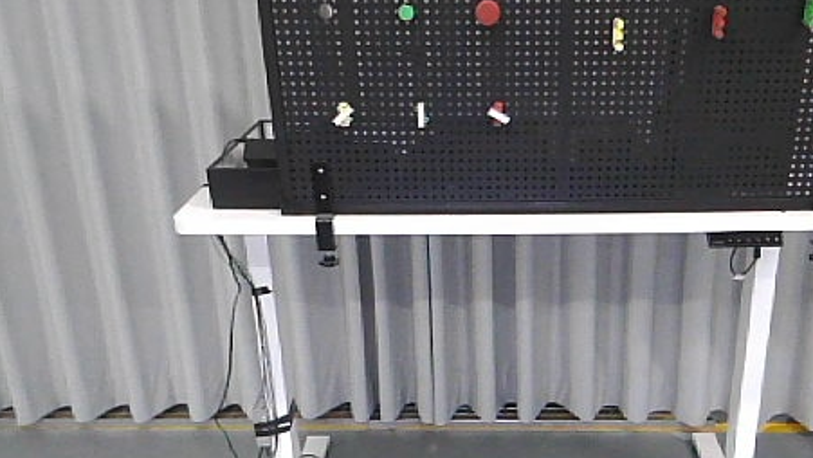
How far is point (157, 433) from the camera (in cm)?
250.7
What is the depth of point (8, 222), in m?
2.316
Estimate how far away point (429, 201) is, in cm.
153.1
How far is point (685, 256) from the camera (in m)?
2.269
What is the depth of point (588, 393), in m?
2.439
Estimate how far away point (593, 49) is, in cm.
142.9
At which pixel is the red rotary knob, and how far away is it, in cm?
(720, 17), 138.7 cm
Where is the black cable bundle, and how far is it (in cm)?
(249, 406), 248.0 cm
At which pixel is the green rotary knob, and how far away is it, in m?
(812, 6), 1.369 m
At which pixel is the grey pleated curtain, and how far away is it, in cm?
(87, 78), 214.1 cm
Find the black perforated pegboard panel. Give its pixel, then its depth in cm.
(433, 71), 141.9 cm
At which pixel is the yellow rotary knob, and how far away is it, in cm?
(617, 36), 138.9 cm
